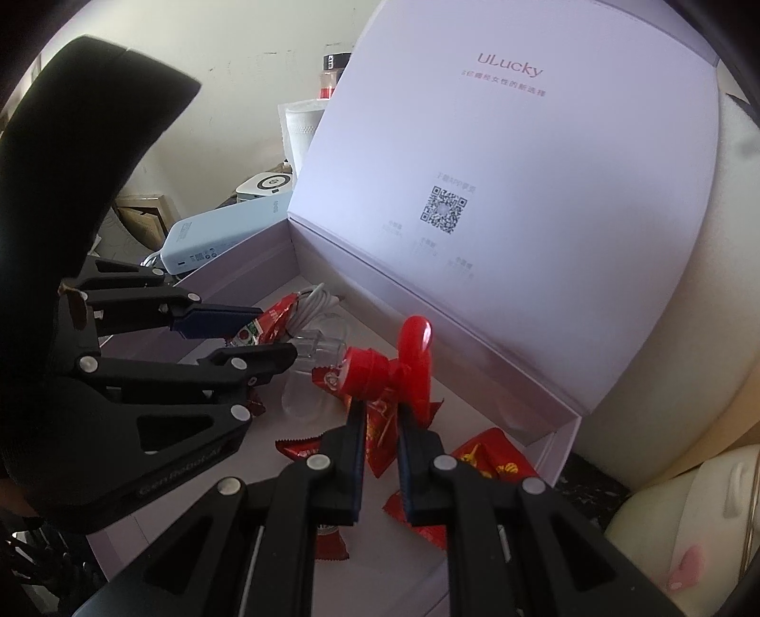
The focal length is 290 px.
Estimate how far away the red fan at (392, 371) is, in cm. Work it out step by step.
Actual span ≈ 3.2 cm
Endpoints: (340, 371), (431, 371)
Span in pixels = 431 - 340 = 91 px
Distance = focal length × actual span / span in pixels = 290 × 3.2 / 91 = 10.2 cm
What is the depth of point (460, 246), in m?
0.13
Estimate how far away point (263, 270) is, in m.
0.20
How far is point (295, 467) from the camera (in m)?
0.07
